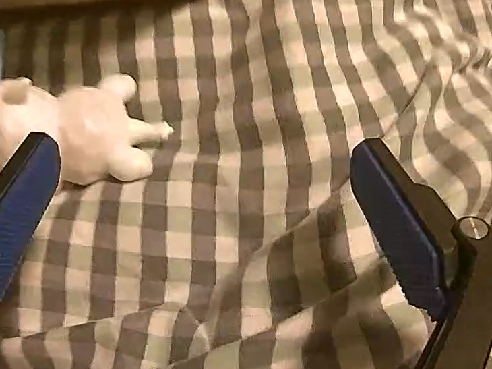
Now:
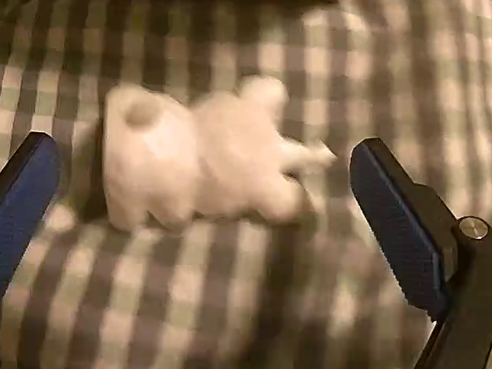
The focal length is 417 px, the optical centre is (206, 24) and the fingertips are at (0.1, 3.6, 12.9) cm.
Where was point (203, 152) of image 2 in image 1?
[63, 126]
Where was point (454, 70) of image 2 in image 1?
[301, 33]
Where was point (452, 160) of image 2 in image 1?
[305, 109]
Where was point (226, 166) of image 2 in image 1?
[81, 138]
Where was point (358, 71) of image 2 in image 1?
[221, 51]
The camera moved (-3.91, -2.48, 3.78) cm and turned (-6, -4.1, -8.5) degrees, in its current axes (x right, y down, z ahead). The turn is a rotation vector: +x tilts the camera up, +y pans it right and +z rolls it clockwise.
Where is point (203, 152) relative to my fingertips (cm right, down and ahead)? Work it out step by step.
In image 1: (63, 126)
Lens distortion: too large to triangulate
Depth by eye: about 12.6 cm
Right of the camera = (x - centre x) * depth / focal length = (203 - 206) * 12.6 / 417 = -0.1 cm
Down from the camera = (y - centre y) * depth / focal length = (152 - 24) * 12.6 / 417 = 3.9 cm
Offset = (right, down, depth) - fingertips = (-0.1, 3.9, 12.6) - (0.1, 3.6, 12.9) = (-0.2, 0.3, -0.3) cm
Between the fingers? yes
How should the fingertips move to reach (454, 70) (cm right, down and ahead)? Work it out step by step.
In image 1: (301, 33)
Lens distortion: too large to triangulate
Depth by eye: about 13.6 cm
Right of the camera: about 9.3 cm
Down from the camera: about 1.7 cm
Offset = (right, down, depth) - fingertips = (9.3, 1.7, 13.6) - (0.1, 3.6, 12.9) = (9.2, -1.9, 0.7) cm
Between the fingers? no
